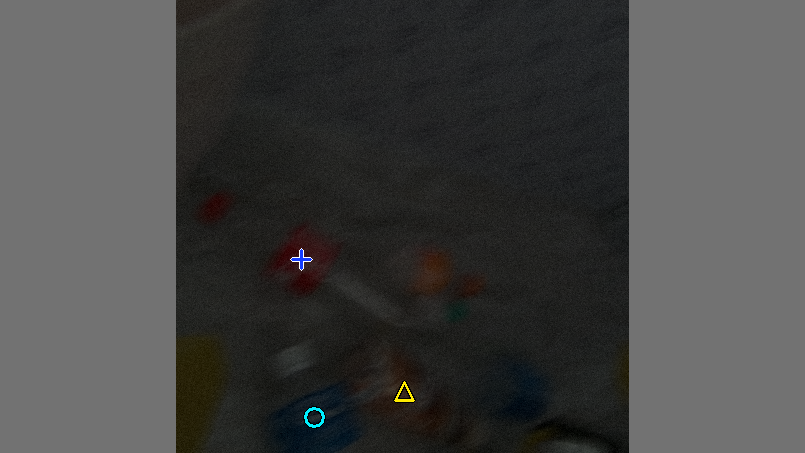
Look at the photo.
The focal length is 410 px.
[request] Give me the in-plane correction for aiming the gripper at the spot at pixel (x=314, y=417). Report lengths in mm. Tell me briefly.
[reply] Slide 79 mm left and 208 mm down.
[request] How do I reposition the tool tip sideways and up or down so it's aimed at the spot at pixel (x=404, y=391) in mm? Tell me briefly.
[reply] I'd say 12 mm left and 235 mm down.
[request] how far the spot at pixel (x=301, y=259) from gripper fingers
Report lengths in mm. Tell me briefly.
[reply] 304 mm.
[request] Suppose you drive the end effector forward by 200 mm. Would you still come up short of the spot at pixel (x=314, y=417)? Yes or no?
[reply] No.
